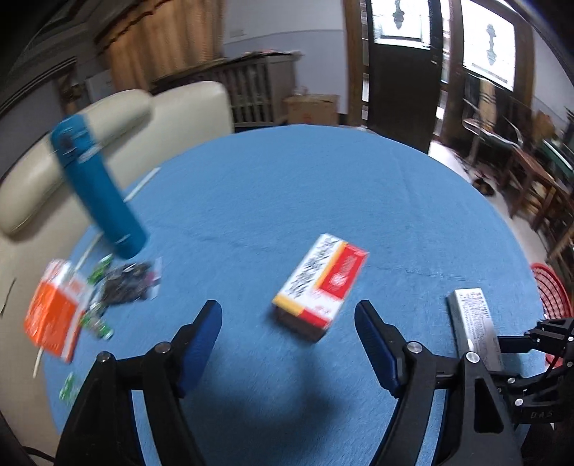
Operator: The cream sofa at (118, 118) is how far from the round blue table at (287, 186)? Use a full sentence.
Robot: Measured point to point, the round blue table at (287, 186) and the cream sofa at (118, 118) are 447 mm apart.
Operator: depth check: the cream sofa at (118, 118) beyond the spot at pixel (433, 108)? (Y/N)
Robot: N
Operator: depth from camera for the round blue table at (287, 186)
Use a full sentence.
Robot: The camera is separated from the round blue table at (287, 186) by 337 mm.
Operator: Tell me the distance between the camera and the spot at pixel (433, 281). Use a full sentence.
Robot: The z-distance from the camera to the spot at pixel (433, 281) is 203 mm.
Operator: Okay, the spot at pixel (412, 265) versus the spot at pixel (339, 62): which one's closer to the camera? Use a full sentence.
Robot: Comparing how far the spot at pixel (412, 265) and the spot at pixel (339, 62) are from the camera, the nearer is the spot at pixel (412, 265).
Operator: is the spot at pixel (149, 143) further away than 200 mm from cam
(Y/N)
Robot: Y
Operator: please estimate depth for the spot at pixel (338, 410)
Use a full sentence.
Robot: Seen from the camera, the spot at pixel (338, 410) lies at a depth of 138 mm.
